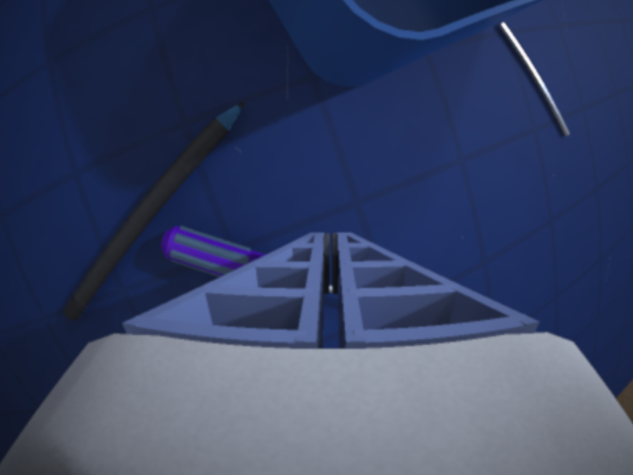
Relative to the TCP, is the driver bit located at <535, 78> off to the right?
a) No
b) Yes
b)
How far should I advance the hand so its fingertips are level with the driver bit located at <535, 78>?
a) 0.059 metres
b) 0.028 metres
a)
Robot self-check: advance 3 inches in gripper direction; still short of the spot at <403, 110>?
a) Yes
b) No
b)
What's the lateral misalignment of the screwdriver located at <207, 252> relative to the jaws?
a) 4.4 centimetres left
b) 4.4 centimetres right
a)
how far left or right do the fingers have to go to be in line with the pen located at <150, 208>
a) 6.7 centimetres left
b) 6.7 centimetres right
a)
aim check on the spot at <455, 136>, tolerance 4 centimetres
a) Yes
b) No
b)
